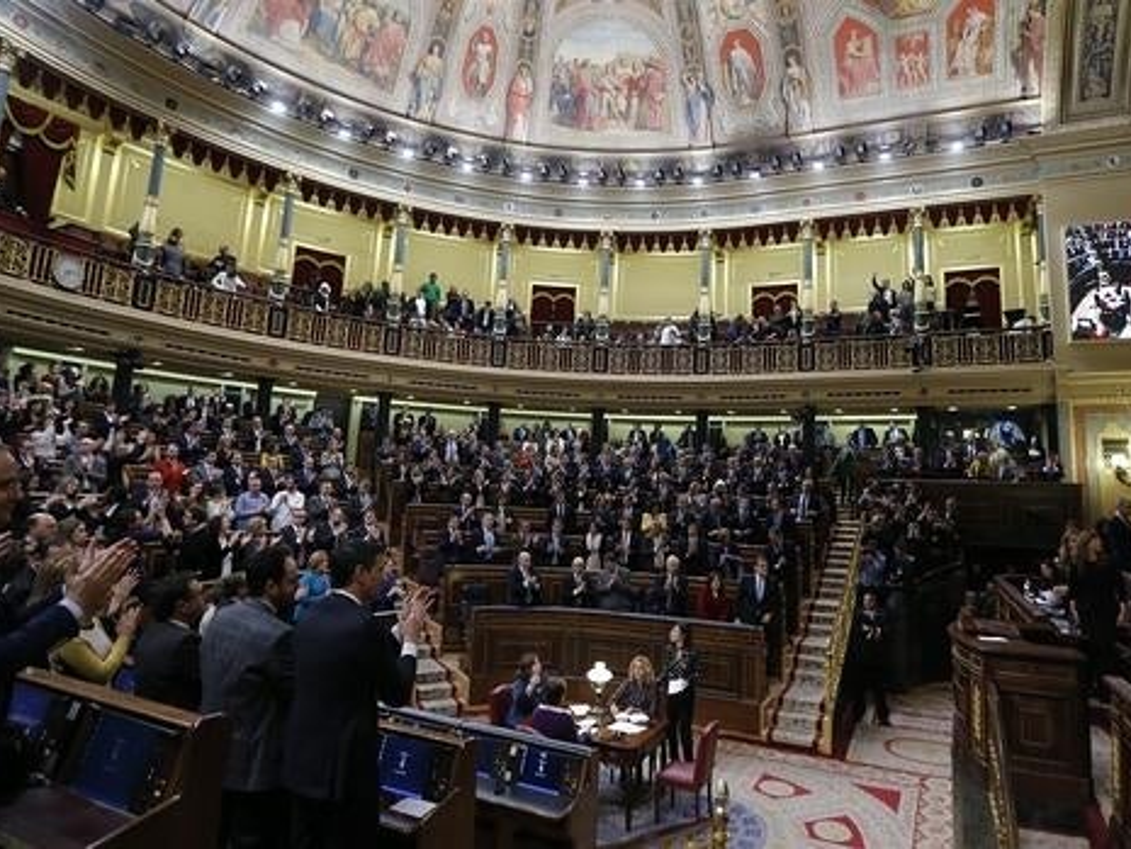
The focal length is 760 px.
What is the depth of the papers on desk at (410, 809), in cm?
314.2
